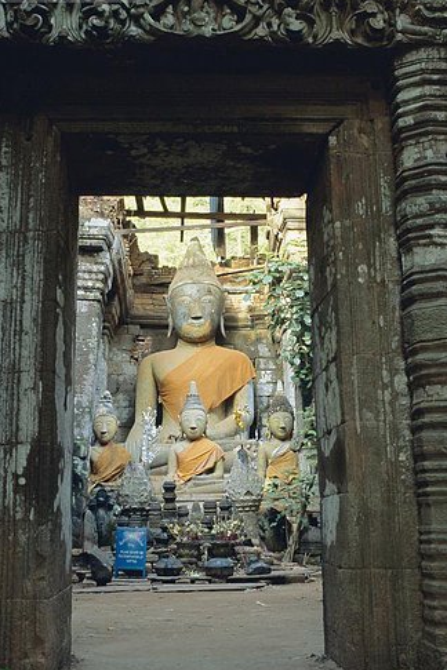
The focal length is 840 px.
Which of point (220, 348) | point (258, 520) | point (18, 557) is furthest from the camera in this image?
point (220, 348)

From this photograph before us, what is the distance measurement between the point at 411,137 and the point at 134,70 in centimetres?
172

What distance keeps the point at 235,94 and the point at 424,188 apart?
1.29 meters

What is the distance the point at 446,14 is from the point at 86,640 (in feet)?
15.7

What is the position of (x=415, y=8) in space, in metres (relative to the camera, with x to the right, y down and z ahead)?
(1.11, -1.89, 4.83)

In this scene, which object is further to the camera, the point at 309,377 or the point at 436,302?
the point at 309,377

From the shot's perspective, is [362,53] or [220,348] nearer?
[362,53]

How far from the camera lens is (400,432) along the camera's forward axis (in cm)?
475

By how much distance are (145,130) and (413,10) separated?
1.73 m

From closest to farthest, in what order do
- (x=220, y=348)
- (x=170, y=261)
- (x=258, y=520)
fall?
(x=258, y=520)
(x=220, y=348)
(x=170, y=261)

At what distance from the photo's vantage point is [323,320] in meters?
5.41

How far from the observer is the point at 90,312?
49.8 ft

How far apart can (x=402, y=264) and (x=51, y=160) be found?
86.0 inches

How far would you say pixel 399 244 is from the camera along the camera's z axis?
4920mm

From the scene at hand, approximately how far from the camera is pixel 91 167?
18.7 ft

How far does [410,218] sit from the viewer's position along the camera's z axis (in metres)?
4.78

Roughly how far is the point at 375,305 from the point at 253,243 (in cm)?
1647

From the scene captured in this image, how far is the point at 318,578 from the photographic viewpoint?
11.0m

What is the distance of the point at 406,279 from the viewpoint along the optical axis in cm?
479

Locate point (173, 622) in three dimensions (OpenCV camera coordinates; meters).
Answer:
(-0.42, 2.38, 7.00)

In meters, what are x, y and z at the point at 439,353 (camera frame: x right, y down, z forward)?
(1.17, 0.10, 4.57)

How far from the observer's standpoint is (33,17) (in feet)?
15.3

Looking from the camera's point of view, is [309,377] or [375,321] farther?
[309,377]
